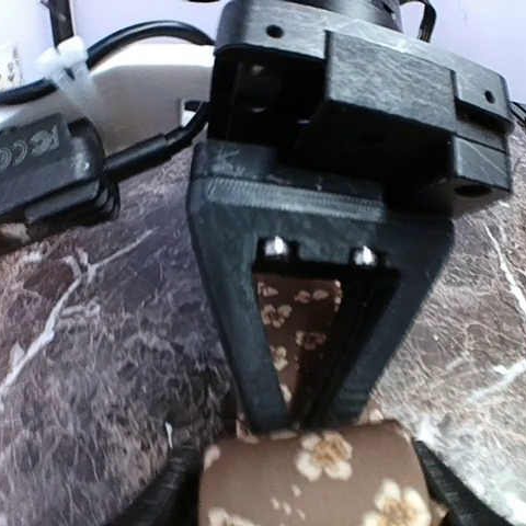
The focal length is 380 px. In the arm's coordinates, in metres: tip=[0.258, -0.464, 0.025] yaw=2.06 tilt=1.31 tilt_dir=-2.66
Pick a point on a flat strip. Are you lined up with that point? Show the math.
Flat strip: at (292, 322)
Where the gripper would land, going straight down: (303, 480)
Gap right in the picture ≈ -0.003 m
Gap up in the picture ≈ 0.057 m
Picture right, in the arm's axes = (cos(yaw), sin(yaw)) = (cos(2.06), sin(2.06)) = (-0.470, 0.883)
Picture up, in the arm's axes = (-sin(yaw), cos(yaw)) = (-0.883, -0.470)
Move = gap right × picture right + gap up × picture up = -0.003 × (-0.470, 0.883) + 0.057 × (-0.883, -0.470) = (-0.049, -0.029) m
Goal = tip + move = (0.258, -0.464) + (-0.049, -0.029) = (0.209, -0.493) m
Length of the move = √((-0.049)² + (-0.029)²) = 0.057 m
Lined up (within 0.02 m)? 0.057 ≥ 0.02, so no
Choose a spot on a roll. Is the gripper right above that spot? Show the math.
Roll: at (310, 482)
Where the gripper would land, going straight down: (303, 480)
Gap right in the picture ≈ 0.000 m
Gap up in the picture ≈ -0.016 m
Picture right, in the arm's axes = (cos(yaw), sin(yaw)) = (cos(2.06), sin(2.06)) = (-0.470, 0.883)
Picture up, in the arm's axes = (-sin(yaw), cos(yaw)) = (-0.883, -0.470)
Move = gap right × picture right + gap up × picture up = 0.000 × (-0.470, 0.883) + (-0.016) × (-0.883, -0.470) = (0.014, 0.008) m
Goal = tip + move = (0.258, -0.464) + (0.014, 0.008) = (0.272, -0.456) m
Length of the move = √(0.014² + 0.008²) = 0.016 m
Lined up (within 0.02 m)? 0.016 < 0.02, so yes
